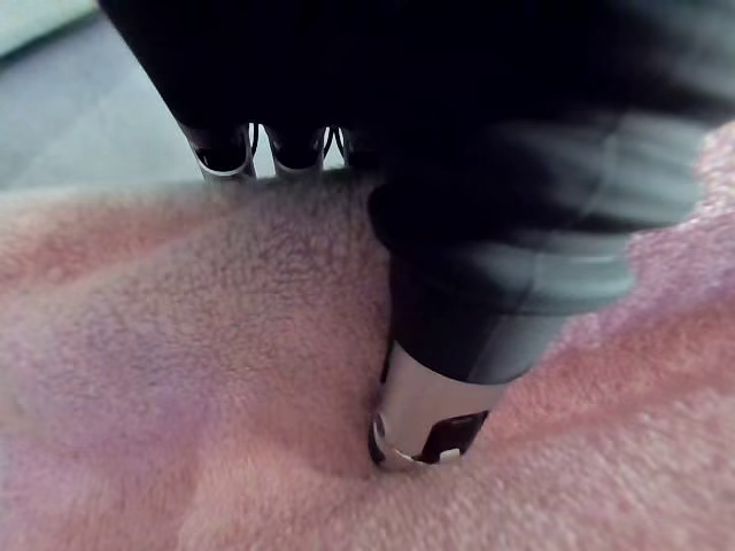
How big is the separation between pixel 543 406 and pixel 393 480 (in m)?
0.045

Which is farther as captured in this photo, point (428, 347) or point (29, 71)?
point (29, 71)

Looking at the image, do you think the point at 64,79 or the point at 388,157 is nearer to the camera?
the point at 388,157

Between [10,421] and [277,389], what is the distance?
0.088 metres

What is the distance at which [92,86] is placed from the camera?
0.178 m

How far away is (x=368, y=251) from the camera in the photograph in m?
0.099

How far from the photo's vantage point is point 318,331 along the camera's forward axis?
0.330 ft

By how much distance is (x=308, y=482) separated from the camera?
100 millimetres

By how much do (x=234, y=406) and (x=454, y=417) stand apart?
0.211 ft

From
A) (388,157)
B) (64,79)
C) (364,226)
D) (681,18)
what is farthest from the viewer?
(64,79)

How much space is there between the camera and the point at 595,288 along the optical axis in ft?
0.208

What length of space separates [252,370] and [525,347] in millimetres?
74

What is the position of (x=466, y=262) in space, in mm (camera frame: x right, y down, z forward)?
(16, -4, 59)

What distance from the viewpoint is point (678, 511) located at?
0.269 feet

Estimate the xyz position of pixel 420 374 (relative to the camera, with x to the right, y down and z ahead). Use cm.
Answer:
(1.0, 1.9, 7.4)

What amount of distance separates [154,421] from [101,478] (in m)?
0.026

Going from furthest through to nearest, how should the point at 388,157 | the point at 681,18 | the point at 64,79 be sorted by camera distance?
the point at 64,79 > the point at 388,157 > the point at 681,18

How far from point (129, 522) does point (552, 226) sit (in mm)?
139

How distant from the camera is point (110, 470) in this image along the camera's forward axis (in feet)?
0.351

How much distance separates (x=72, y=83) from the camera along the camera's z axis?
0.175 meters

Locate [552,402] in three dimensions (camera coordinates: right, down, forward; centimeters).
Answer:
(4.6, 3.0, 9.0)

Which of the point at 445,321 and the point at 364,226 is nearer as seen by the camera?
the point at 445,321

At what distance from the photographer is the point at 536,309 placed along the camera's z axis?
0.063 metres
